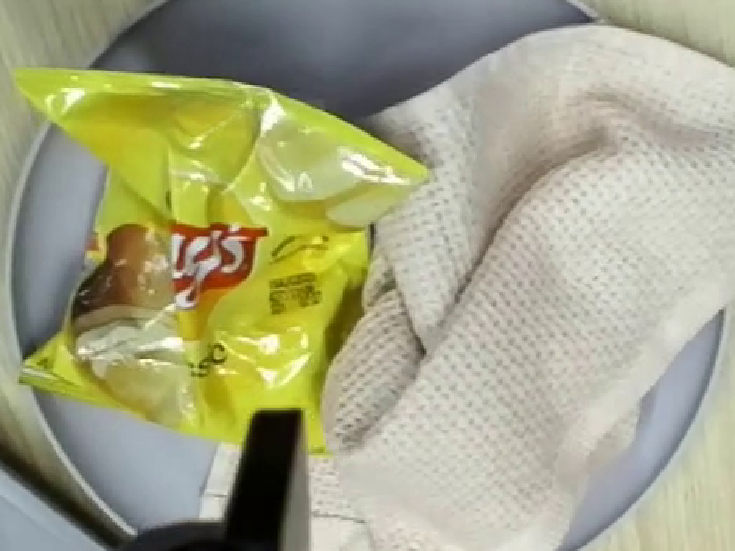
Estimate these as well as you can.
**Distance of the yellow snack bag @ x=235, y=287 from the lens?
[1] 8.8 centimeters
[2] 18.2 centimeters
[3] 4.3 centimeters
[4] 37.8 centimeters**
[4]

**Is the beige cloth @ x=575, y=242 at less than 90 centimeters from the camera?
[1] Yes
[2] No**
[1]

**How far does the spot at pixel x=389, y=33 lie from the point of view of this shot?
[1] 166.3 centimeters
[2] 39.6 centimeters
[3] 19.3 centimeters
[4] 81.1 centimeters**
[2]

